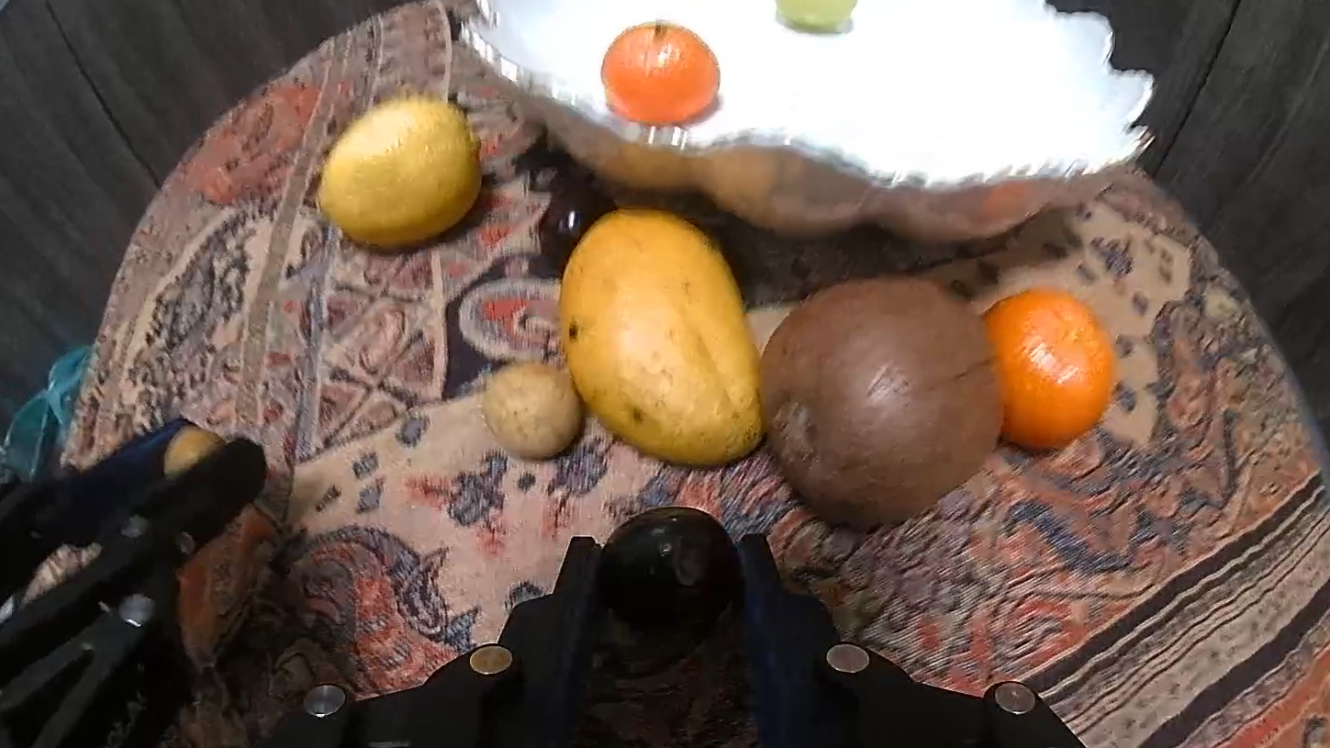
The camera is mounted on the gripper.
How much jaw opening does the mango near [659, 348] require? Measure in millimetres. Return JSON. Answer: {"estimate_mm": 47}
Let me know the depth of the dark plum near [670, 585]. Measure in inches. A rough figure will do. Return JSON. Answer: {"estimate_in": 4}
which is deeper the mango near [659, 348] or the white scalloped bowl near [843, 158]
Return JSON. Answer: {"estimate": "mango"}
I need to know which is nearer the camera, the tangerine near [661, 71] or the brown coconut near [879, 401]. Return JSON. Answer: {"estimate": "brown coconut"}
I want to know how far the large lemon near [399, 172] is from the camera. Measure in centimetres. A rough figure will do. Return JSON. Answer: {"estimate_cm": 16}
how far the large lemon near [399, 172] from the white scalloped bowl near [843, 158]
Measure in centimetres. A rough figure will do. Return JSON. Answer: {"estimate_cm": 14}
